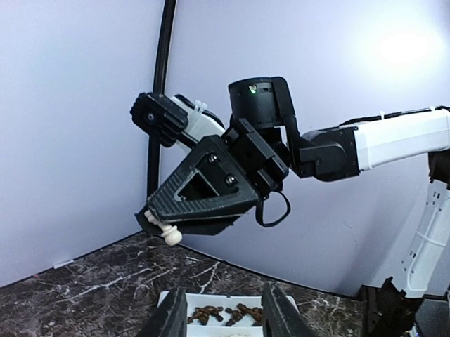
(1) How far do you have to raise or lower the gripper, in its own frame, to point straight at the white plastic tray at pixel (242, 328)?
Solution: Down by 33.2cm
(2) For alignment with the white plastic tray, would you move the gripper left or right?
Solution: Right
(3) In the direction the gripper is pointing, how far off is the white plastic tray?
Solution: ~16.3cm
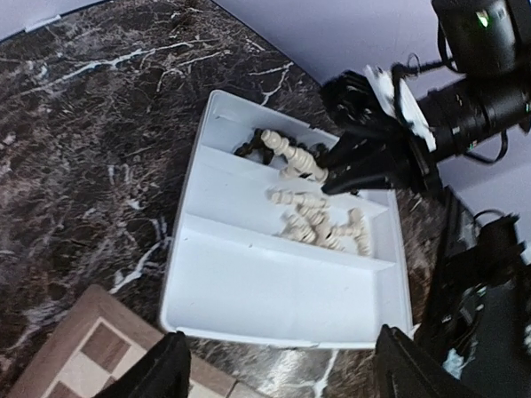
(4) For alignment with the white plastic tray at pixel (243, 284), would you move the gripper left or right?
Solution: Left
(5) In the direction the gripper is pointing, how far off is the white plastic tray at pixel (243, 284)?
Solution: ~16.2cm
